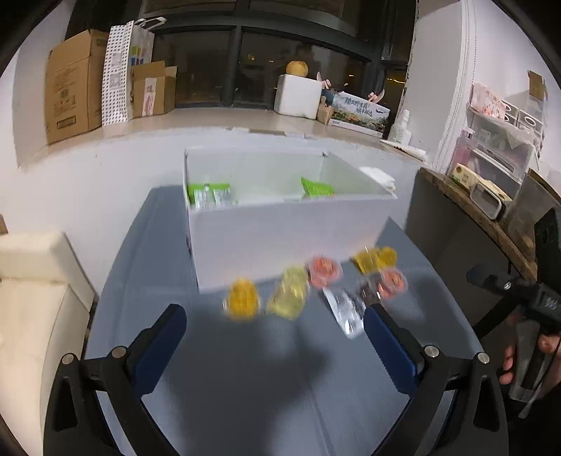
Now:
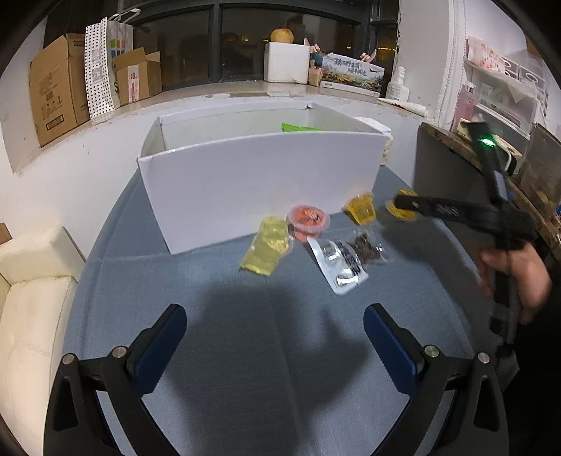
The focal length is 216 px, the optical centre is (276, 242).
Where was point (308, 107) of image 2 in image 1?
[323, 155]
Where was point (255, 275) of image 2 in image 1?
[279, 318]
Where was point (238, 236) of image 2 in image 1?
[261, 281]
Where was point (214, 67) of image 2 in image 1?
[227, 91]
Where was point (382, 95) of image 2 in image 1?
[385, 135]
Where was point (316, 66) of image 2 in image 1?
[327, 103]
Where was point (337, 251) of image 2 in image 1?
[347, 299]
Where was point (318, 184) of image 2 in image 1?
[335, 239]
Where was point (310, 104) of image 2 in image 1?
[325, 152]
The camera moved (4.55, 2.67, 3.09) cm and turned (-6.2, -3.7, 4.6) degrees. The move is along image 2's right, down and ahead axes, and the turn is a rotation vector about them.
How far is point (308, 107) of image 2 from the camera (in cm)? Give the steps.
In image 1: (323, 155)
Lens distortion: too large to triangulate
Depth ≈ 35.8 cm
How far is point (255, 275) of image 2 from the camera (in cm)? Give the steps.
In image 1: (279, 318)
Lens distortion: small
Corrected for the turn = (279, 318) rotated by (6.2, 3.7, -4.6) degrees = (298, 292)
Shift in x = 298 - 255 = 43 px
Pixels from centre = 298 - 276 = 22 px
Depth = (focal length × move right - pixels from centre × move ahead) / shift = (216 × 4.55 - 22 × 3.09) / 43 = (982.8 - 67.98) / 43 = 914.82 / 43 = 21.3 cm
